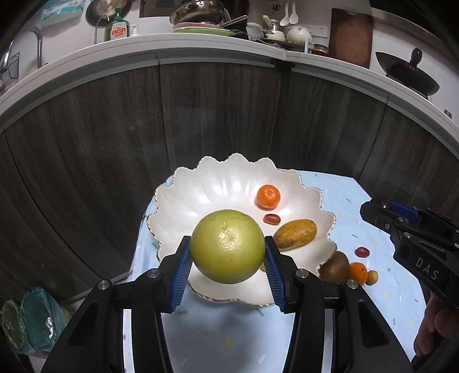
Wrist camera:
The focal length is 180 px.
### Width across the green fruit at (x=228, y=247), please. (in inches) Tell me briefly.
Looks like 1.7 inches.

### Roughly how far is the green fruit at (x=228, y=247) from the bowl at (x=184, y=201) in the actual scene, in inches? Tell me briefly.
approx 9.0 inches

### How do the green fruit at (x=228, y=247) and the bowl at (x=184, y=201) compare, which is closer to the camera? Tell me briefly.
I'd say the green fruit.

